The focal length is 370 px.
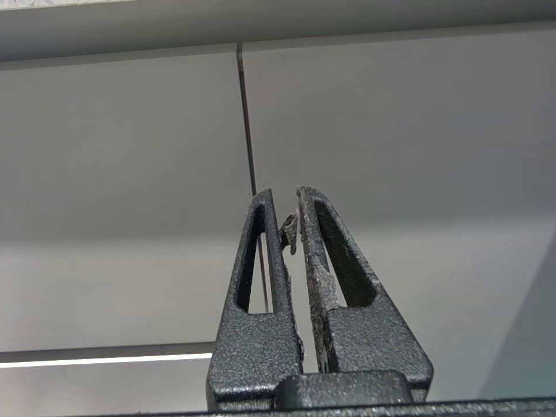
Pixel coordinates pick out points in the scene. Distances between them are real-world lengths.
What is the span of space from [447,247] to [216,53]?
265 millimetres

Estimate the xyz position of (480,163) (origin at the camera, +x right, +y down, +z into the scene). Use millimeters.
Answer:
(158, -36, 294)

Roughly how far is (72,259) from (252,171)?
18.3 cm

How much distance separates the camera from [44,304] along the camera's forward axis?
1.166ft

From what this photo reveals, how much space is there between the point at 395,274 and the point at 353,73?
206 millimetres

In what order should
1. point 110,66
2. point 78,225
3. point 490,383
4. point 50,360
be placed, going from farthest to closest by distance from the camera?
point 490,383, point 50,360, point 78,225, point 110,66

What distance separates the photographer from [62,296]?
13.78 inches

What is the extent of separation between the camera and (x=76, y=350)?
15.87 inches

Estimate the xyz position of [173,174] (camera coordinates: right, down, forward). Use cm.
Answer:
(-7.9, -2.6, 27.9)

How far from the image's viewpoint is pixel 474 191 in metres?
0.31

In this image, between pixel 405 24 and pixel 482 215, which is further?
pixel 482 215

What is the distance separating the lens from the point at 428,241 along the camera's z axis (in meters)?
0.34

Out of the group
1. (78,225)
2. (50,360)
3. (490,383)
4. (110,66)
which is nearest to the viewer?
(110,66)

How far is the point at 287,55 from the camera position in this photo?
23.5cm

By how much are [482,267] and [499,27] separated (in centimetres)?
22.6

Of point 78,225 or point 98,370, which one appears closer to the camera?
point 78,225

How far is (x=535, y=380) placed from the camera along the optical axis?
1.703 feet

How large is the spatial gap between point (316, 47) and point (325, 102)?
0.123 ft

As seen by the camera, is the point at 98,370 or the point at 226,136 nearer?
the point at 226,136

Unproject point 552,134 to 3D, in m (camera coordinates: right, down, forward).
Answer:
(0.206, -0.056, 0.283)

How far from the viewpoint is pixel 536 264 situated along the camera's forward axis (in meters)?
0.37

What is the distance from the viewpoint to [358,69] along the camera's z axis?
24.4 cm

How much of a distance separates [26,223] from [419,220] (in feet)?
1.09
